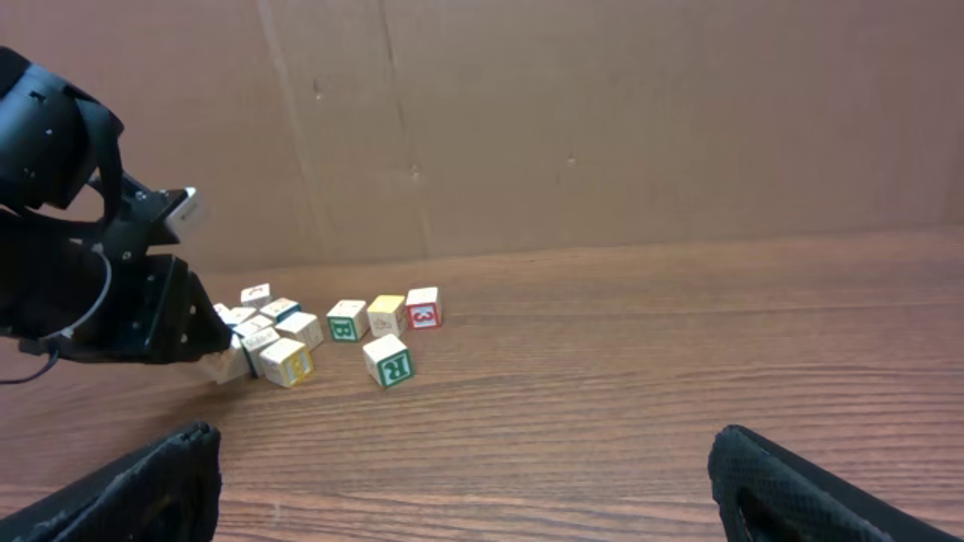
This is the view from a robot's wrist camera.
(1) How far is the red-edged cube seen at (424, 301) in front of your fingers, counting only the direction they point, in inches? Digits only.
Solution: 13.9
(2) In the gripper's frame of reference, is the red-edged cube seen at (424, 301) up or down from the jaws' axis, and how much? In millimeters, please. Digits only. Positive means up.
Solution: -159
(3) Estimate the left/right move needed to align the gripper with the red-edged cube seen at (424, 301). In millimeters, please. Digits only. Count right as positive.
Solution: -55
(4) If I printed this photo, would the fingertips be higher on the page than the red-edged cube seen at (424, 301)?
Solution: no
